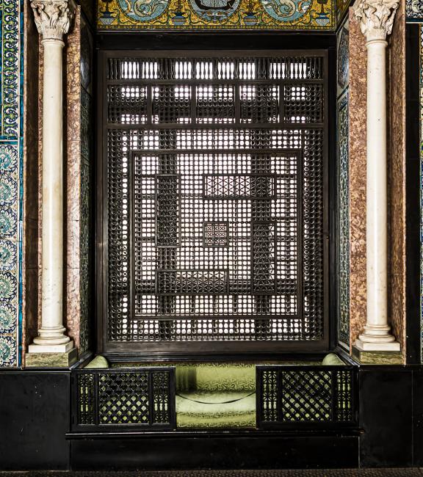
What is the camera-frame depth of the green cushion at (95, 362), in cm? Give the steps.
Edges: (85, 367), (109, 366)
Real size parallel to the image plane ≈ 21.5 cm
Apparent size = √((109 - 85)² + (367 - 366)²) = 24 px
Focal length ≈ 450 px
Depth = focal length · real size / apparent size = 450 · 21.5 / 24 = 403.1 cm
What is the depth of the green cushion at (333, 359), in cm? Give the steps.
Edges: (321, 364), (345, 364)
Real size parallel to the image plane ≈ 20.9 cm
Apparent size = 345 - 321 = 24 px
Depth = focal length · real size / apparent size = 450 · 20.9 / 24 = 391.9 cm
